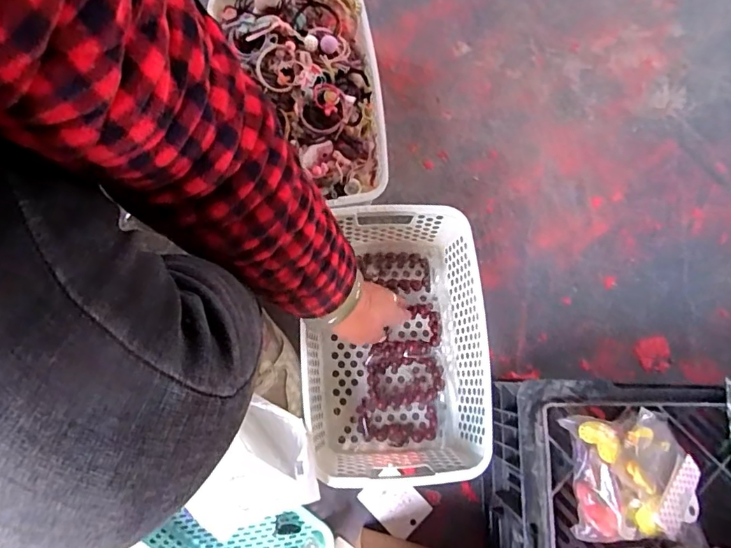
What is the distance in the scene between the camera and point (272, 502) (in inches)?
20.53

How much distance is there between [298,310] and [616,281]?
441 mm

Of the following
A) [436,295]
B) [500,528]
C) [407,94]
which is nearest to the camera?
[500,528]

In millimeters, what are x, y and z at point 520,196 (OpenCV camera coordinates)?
(208, -105, 680)

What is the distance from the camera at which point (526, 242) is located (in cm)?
66.8

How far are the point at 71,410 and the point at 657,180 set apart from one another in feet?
2.414

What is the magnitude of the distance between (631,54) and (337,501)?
2.403 feet

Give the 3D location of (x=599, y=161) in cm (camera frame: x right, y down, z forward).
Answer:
(31.9, -15.4, 68.9)

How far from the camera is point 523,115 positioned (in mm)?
705

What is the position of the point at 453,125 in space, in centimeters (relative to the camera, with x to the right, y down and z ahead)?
(12.2, -20.7, 70.5)

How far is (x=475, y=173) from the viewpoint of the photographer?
27.18 inches

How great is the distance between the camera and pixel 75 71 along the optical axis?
0.548 ft

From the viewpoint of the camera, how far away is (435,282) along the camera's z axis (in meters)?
0.648

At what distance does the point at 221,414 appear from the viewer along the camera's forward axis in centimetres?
22.5

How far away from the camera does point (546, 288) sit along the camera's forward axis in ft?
2.164

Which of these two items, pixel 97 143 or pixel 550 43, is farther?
pixel 550 43

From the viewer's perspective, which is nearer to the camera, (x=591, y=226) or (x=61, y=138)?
(x=61, y=138)

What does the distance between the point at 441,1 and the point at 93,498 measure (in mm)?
775

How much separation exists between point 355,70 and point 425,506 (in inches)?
20.76

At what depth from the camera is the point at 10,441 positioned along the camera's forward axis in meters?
0.168

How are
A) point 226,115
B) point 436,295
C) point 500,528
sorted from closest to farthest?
point 226,115, point 500,528, point 436,295

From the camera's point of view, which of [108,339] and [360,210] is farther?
[360,210]

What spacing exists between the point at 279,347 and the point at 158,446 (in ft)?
1.325
